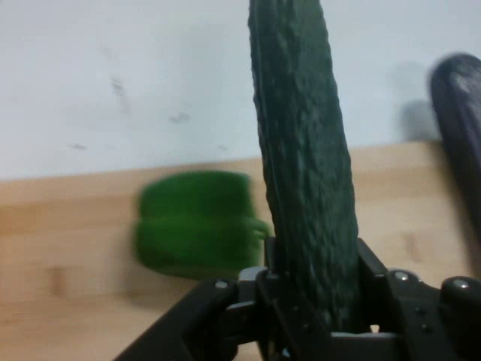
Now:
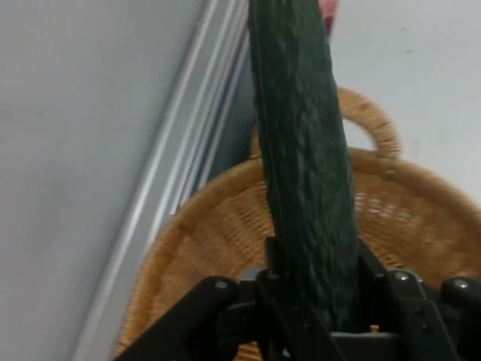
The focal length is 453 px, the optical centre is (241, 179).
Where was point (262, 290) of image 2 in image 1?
on the gripper
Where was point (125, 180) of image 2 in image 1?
out of view
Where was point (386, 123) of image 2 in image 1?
out of view
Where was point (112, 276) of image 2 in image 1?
out of view
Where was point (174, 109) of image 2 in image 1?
out of view
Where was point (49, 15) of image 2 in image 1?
out of view
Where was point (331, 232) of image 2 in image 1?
moved
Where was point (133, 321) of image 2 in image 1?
out of view
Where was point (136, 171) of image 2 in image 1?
out of view
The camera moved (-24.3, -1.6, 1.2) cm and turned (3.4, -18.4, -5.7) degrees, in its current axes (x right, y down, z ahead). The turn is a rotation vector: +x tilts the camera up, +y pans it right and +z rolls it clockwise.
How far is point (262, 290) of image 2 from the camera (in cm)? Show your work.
Match in image 1: it moves with the camera, so can't triangulate
Depth ≈ 12.5 cm
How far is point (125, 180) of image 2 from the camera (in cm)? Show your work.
Match in image 1: out of view, so can't triangulate
Depth ≈ 51.4 cm
